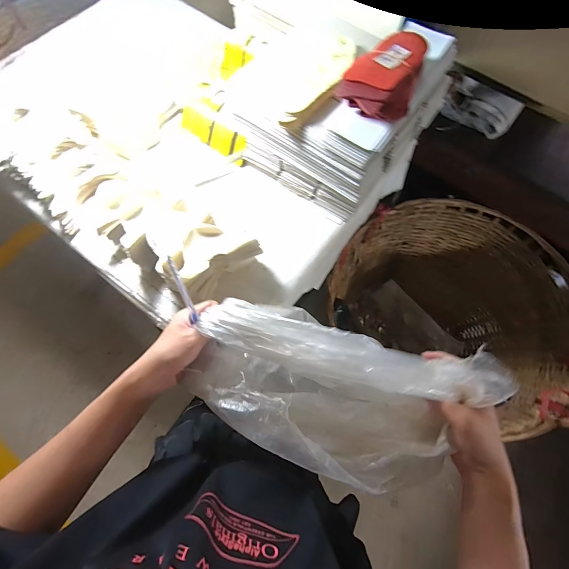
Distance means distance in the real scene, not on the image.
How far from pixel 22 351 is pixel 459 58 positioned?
2.040 meters

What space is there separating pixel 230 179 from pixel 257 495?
655mm

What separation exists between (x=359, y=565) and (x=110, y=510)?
0.301 metres

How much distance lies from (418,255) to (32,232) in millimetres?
1998

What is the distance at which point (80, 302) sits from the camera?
1519mm

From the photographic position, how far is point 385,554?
120.1 cm

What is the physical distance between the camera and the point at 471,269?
1255 mm

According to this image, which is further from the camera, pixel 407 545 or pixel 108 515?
pixel 407 545

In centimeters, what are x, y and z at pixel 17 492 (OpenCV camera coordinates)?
(-26.4, 20.5, 30.4)

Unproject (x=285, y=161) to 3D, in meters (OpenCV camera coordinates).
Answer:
(0.003, -0.266, 0.669)

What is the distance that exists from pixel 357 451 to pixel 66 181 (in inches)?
29.82

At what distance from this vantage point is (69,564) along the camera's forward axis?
242 millimetres

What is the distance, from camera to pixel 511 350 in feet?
3.950

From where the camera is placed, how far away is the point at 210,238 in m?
0.545

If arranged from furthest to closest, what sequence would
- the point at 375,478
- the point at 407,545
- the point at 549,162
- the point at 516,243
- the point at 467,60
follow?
1. the point at 407,545
2. the point at 516,243
3. the point at 549,162
4. the point at 467,60
5. the point at 375,478

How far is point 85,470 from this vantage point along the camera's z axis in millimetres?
340

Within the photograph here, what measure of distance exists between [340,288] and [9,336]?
1.593 metres

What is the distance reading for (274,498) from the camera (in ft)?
1.123

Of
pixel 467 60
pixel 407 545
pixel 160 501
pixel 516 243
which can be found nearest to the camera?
pixel 160 501

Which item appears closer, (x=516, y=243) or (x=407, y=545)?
(x=516, y=243)

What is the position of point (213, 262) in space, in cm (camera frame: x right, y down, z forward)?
(-12.6, -3.9, 54.9)

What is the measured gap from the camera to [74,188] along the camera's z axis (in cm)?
66.8

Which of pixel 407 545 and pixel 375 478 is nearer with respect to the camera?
pixel 375 478
